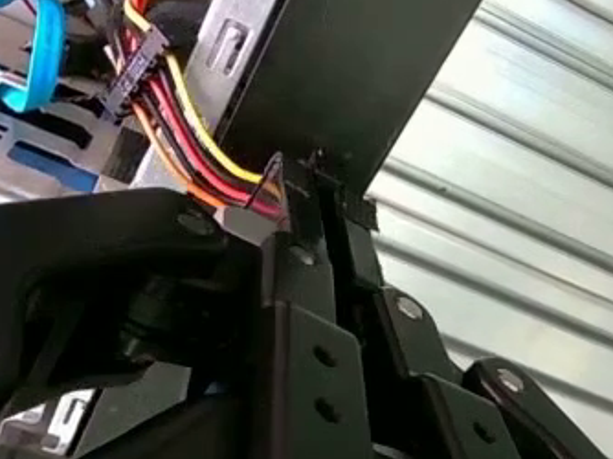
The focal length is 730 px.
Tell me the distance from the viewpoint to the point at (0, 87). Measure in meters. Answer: 0.237 m.
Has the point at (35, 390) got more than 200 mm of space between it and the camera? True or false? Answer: False.
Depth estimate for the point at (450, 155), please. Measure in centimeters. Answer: 36.0 cm.
